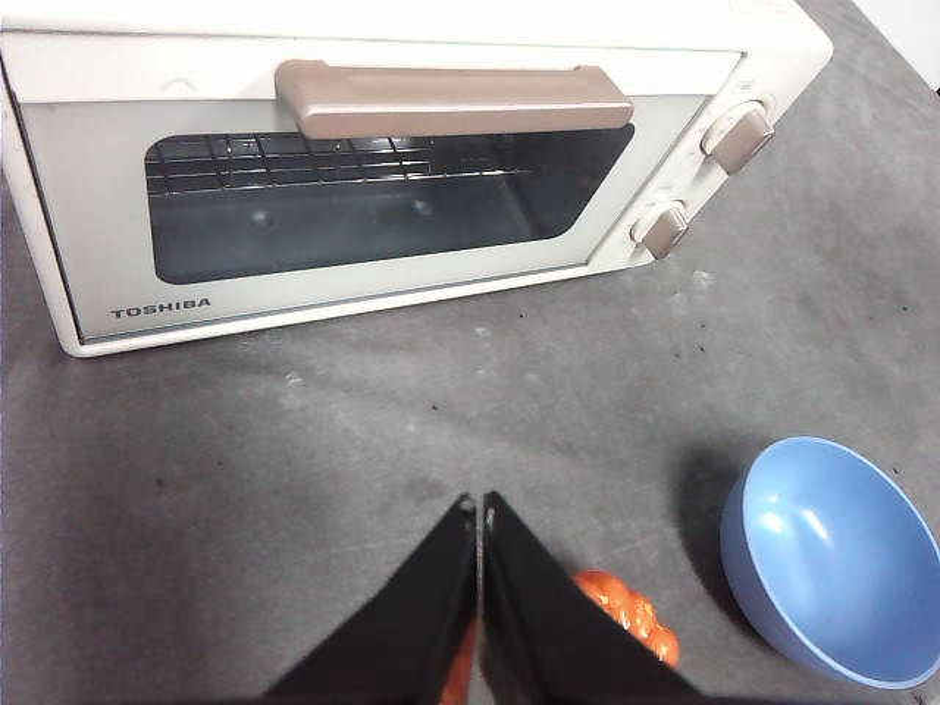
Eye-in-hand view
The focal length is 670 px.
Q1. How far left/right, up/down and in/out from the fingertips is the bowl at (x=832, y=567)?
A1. 21.6cm to the right, then 19.8cm down, then 23.7cm forward

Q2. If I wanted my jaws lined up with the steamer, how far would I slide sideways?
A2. 5.6cm to the left

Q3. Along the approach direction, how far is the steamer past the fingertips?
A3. 34.3cm

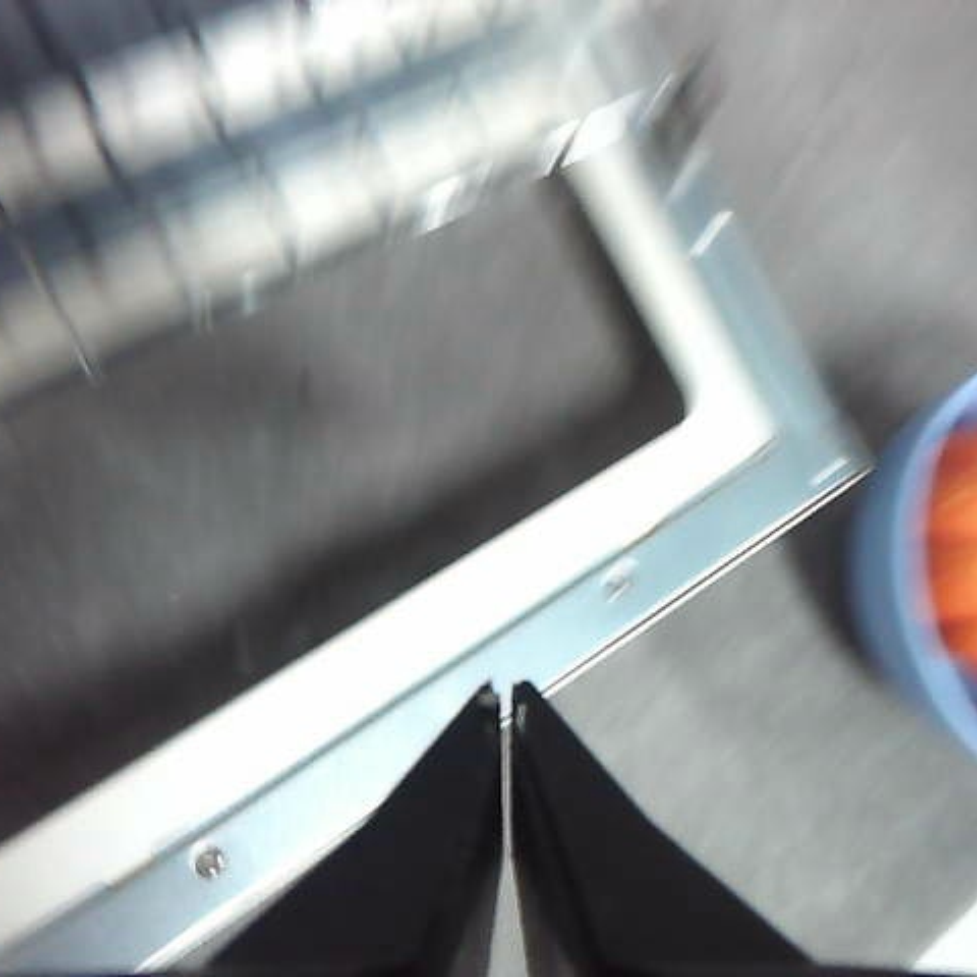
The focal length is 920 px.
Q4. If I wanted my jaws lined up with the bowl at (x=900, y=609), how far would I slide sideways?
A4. 11.3cm to the right

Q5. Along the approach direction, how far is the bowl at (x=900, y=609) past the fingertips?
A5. 13.5cm

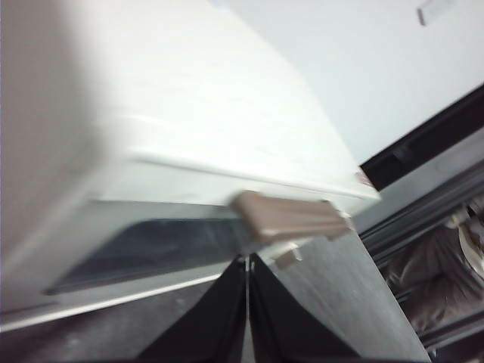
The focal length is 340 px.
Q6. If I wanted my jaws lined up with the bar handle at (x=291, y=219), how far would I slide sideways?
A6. 2.3cm to the right

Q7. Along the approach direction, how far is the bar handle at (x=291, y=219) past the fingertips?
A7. 6.5cm

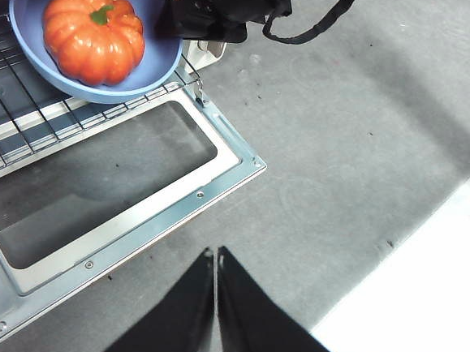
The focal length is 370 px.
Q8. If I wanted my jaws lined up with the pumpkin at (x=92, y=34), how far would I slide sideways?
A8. 10.2cm to the left

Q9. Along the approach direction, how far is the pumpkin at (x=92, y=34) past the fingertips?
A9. 21.7cm

